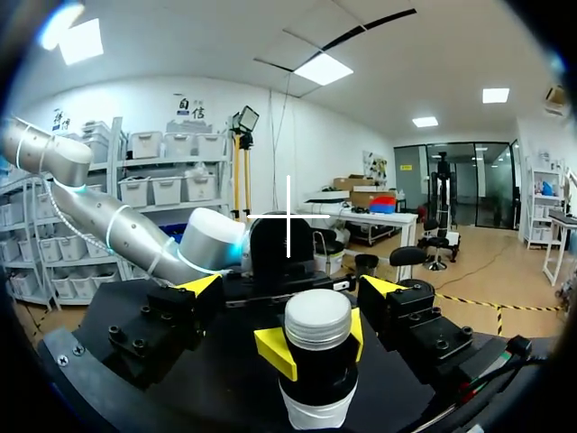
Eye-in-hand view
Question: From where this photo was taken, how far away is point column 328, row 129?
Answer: 288 centimetres, roughly.

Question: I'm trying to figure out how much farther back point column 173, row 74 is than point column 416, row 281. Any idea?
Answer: Roughly 42 centimetres.

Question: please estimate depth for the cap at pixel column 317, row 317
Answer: It's about 9 centimetres away.

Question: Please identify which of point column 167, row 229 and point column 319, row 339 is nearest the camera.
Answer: The nearer one is point column 319, row 339.

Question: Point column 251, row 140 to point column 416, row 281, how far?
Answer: Around 186 centimetres.

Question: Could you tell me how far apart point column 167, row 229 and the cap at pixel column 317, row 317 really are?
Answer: My estimate is 196 centimetres.

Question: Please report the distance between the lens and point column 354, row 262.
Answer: Approximately 229 centimetres.

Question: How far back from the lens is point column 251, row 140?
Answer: Roughly 174 centimetres.

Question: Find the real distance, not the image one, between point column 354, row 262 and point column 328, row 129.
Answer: The distance is about 211 centimetres.

